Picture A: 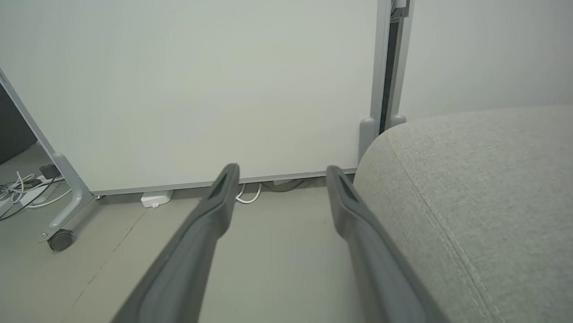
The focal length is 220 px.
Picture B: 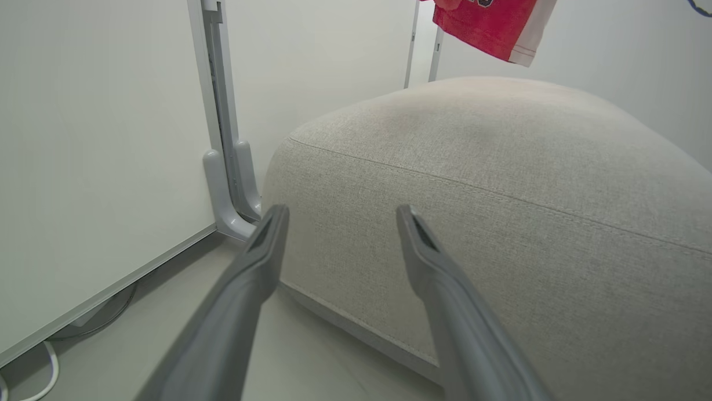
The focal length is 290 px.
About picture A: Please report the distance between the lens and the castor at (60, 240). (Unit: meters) 0.650 m
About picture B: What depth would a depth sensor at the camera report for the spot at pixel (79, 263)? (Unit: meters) 0.415 m
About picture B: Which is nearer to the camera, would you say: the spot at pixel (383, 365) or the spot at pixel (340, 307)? the spot at pixel (340, 307)
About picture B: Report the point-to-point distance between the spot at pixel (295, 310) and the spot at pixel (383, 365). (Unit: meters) 0.190 m
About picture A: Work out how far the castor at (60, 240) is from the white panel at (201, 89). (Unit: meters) 0.648 m
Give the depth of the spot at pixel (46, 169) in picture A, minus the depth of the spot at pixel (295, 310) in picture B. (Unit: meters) 0.469 m
